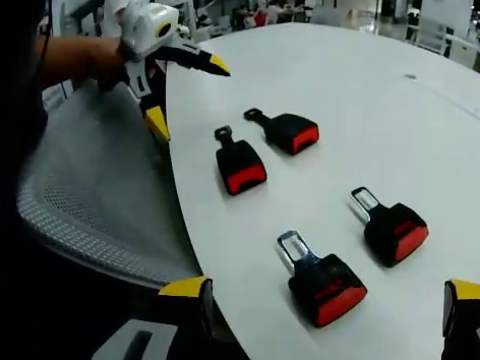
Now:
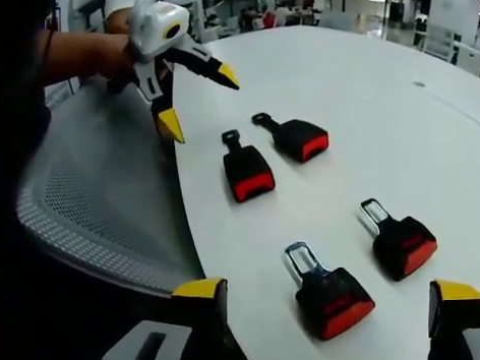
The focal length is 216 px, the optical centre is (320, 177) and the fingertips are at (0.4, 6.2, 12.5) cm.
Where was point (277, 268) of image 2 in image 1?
[269, 257]
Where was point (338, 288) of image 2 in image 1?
[329, 274]
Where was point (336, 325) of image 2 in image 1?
[328, 312]
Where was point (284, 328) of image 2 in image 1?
[278, 316]
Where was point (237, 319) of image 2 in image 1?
[231, 310]
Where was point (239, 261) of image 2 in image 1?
[234, 252]
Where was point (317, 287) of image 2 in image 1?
[308, 274]
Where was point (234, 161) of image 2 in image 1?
[226, 155]
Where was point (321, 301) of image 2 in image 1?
[313, 288]
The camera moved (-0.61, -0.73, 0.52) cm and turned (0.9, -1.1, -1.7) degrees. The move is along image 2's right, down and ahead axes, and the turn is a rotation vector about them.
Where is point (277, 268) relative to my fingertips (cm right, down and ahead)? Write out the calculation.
Same point in image 1: (269, 257)
Lens distortion: small
Corrected for the turn = (269, 257) rotated by (-0.9, 1.1, 1.7) degrees = (271, 259)
Disparity in y = 259 - 268 = -9 px, too small to triangulate
Depth by eye ~ 18.8 cm
Right of the camera ~ -4.0 cm
Down from the camera ~ 8.6 cm
From the fingertips = (right, down, depth) - fingertips = (-4.0, 8.6, 18.8) - (0.4, 6.2, 12.5) = (-4.4, 2.4, 6.3) cm
Between the fingers? no
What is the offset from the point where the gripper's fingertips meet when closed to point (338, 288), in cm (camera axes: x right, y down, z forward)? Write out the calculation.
Same point in image 1: (329, 274)
Lens distortion: too large to triangulate
Depth by eye ~ 15.5 cm
Right of the camera ~ 1.4 cm
Down from the camera ~ 8.8 cm
From the fingertips = (right, down, depth) - fingertips = (1.4, 8.8, 15.5) - (0.4, 6.2, 12.5) = (1.0, 2.6, 3.0) cm
Between the fingers? no
